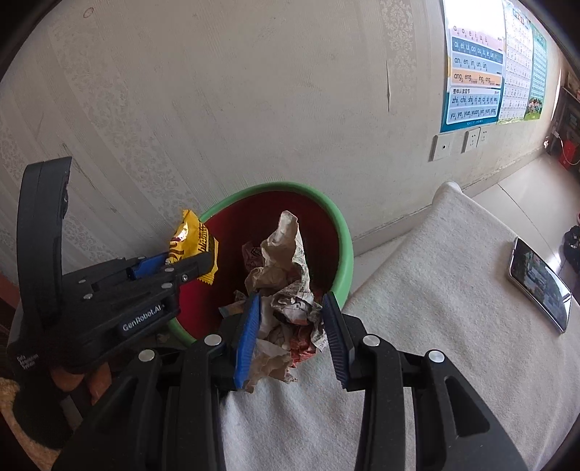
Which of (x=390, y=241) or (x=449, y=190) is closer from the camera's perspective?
(x=449, y=190)

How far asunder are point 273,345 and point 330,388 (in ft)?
0.392

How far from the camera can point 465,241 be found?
8.85 inches

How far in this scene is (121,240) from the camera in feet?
1.325

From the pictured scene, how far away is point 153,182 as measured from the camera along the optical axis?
0.346 meters

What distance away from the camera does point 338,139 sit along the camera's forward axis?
406 millimetres

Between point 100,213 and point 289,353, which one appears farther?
point 100,213

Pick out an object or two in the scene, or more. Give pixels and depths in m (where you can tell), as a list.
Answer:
- phone [540,286]
- white cloth [417,290]: 0.212 m

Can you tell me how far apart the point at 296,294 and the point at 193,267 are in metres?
0.090

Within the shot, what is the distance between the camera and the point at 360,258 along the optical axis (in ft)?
2.437

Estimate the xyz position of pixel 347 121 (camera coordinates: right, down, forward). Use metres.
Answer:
(0.110, -0.241, 0.378)

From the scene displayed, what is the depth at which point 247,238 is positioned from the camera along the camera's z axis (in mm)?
385

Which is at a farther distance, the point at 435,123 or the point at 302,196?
the point at 435,123

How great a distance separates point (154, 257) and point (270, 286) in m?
0.116

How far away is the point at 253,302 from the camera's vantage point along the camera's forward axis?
0.354 ft

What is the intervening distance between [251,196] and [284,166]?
12.8cm

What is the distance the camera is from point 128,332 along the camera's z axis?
82 mm

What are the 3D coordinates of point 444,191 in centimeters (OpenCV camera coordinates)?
(23.9, -8.2, 28.0)
